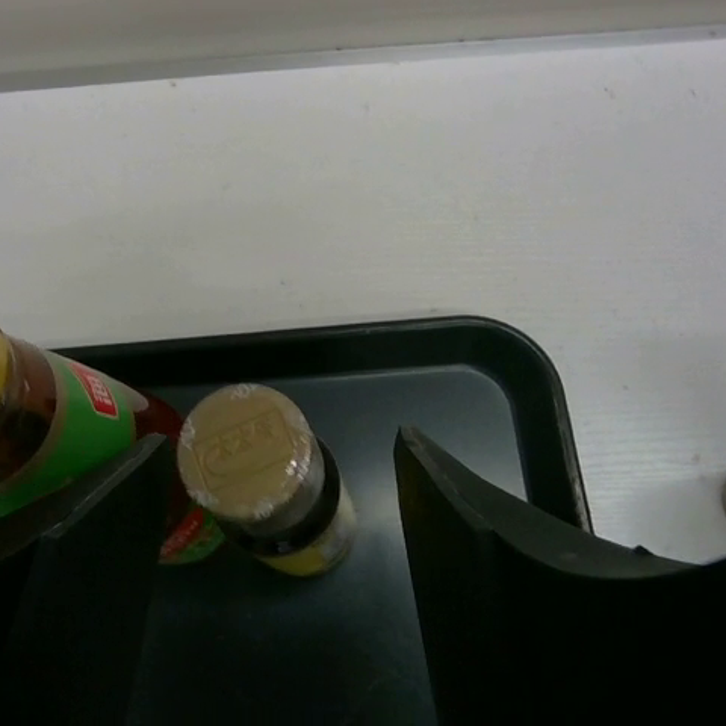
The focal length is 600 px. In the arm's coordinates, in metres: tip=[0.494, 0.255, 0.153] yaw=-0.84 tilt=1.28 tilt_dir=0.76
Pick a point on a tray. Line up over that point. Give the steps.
Tray: at (250, 643)
Spot straight below the gripper: (282, 445)
Gap right in the picture ~ -0.030 m
Gap up in the picture ~ -0.048 m
Picture right, in the arm's axes = (cos(yaw), sin(yaw)) = (cos(-0.84), sin(-0.84)) = (0.667, -0.745)
Picture up, in the arm's axes = (-sin(yaw), cos(yaw)) = (0.745, 0.667)
Move = gap right * picture right + gap up * picture up = -0.030 * (0.667, -0.745) + (-0.048) * (0.745, 0.667) = (-0.056, -0.010) m
New position = tip + move = (0.494, 0.255) + (-0.056, -0.010) = (0.438, 0.245) m
Distance to move = sqrt((-0.056)**2 + (-0.010)**2) = 0.057 m
Lined up before moving (within 0.02 m)? 0.057 >= 0.02, so no
